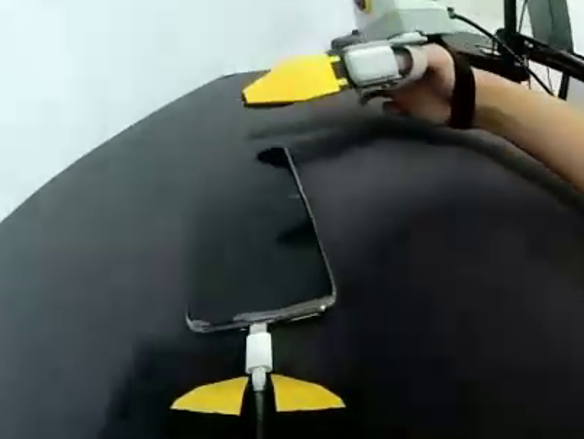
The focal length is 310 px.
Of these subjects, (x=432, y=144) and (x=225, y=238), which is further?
(x=432, y=144)

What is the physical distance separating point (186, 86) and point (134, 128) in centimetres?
15.2

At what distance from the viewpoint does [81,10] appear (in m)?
0.294

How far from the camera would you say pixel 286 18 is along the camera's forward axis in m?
0.702

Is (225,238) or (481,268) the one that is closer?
(481,268)

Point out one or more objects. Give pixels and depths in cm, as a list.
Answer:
- black phone (270,241): 18.5 cm
- black table (480,328): 12.4 cm

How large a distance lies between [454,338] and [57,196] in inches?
15.95

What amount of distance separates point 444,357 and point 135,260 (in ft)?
0.630

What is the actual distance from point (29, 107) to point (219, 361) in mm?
419

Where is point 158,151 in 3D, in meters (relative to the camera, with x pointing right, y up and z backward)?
(-0.151, 0.081, -0.325)

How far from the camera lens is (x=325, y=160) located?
25.8 cm

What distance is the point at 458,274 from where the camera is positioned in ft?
0.495

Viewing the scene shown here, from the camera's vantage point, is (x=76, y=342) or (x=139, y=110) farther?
(x=139, y=110)

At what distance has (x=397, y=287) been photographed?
150 mm

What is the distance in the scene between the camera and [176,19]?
444 millimetres

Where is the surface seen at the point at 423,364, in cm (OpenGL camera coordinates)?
(6.0, -6.2, -11.6)

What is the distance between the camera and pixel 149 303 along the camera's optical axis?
157mm

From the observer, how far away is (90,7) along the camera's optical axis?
30.4 centimetres
